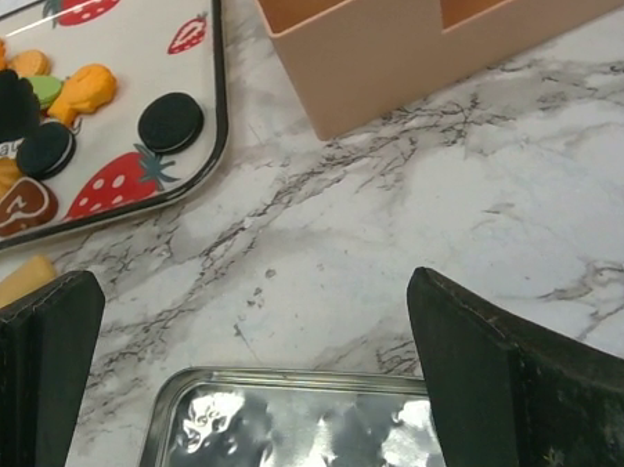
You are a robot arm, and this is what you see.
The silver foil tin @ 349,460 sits 244 millimetres from the camera.
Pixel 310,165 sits 324 millimetres from the camera.
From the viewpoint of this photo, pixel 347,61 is 280 millimetres away.
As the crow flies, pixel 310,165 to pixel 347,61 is 68 millimetres.
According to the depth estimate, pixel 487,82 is 315 millimetres from the camera.
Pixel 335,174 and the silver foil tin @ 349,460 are 153 millimetres apart.
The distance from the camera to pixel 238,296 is 298 millimetres.
